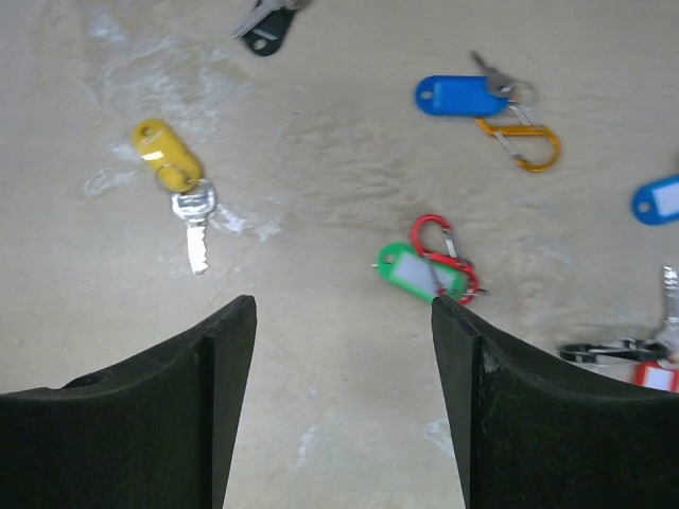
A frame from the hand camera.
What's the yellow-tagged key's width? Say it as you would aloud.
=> One inch.
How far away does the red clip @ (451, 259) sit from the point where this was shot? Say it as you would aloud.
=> Nine inches.
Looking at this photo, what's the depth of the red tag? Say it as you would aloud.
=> Nine inches.
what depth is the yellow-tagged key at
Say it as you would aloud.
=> Nine inches.
